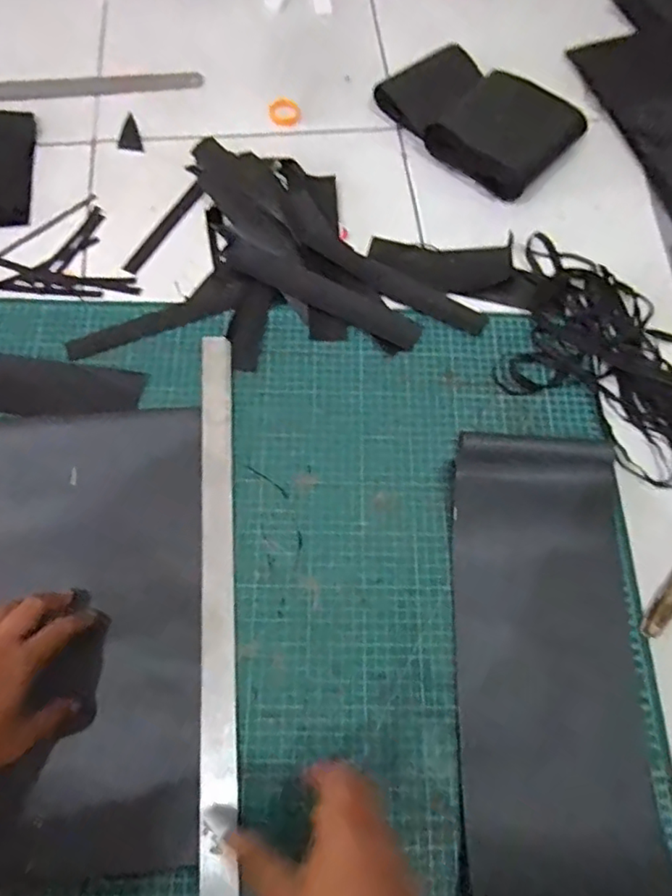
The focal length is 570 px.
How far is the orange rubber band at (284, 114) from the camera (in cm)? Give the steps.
Edge pixels: (268, 113), (301, 113)
True size: about 4.4 cm
Apparent size = 301 - 268 = 33 px
Depth = focal length * true size / apparent size = 570 * 4.4 / 33 = 76.0 cm
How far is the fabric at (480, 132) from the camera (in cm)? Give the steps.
Edge pixels: (400, 70), (552, 165)
True size: about 22.6 cm
Apparent size = sqrt((552 - 400)^2 + (165 - 70)^2) = 179 px
Depth = focal length * true size / apparent size = 570 * 22.6 / 179 = 72.0 cm
